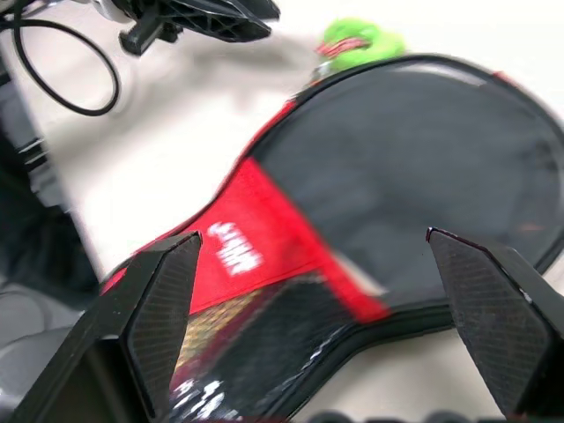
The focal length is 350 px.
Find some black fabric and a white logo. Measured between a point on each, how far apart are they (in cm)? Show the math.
Black fabric: pixel (357, 176), depth: about 20.6 cm
White logo: pixel (238, 255), depth: about 19.4 cm
Difference across the image: about 8.2 cm
Depth difference = 20.6 - 19.4 = 1.2 cm
Distance = sqrt(difference across the image^2 + depth difference^2) = sqrt(8.2^2 + 1.2^2) = 8.3 cm
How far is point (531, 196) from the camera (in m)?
0.176
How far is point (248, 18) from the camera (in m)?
0.227
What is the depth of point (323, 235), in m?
0.193
